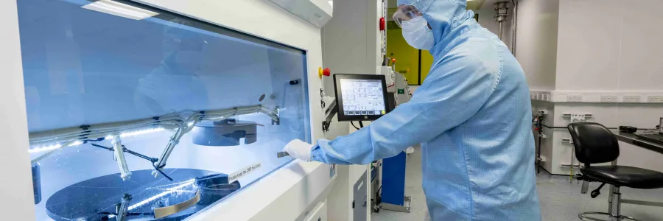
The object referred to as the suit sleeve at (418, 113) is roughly 2 feet long.
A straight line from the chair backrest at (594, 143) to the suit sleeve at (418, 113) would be 8 feet long.
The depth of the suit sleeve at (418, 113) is 4 feet.
